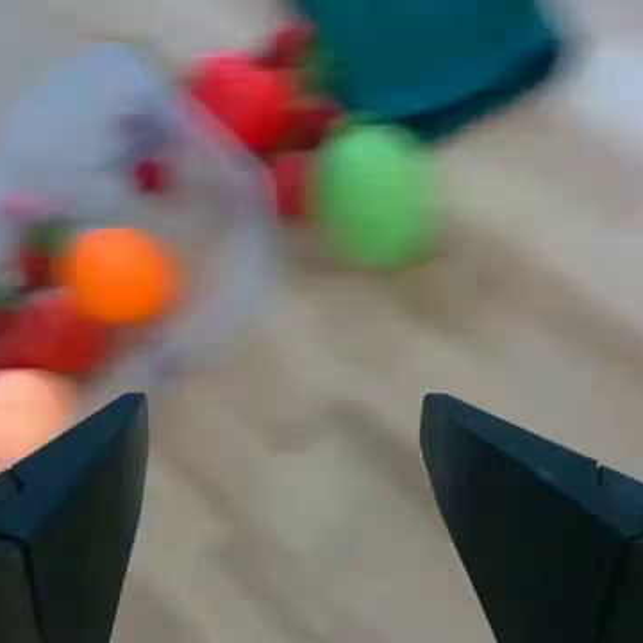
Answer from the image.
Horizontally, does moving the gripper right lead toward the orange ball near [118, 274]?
No
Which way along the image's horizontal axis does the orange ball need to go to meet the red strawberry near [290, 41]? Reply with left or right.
Right
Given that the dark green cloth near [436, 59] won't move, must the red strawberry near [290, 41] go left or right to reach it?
Right
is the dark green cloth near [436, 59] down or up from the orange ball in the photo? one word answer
Up
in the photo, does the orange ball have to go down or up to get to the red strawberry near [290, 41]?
Up
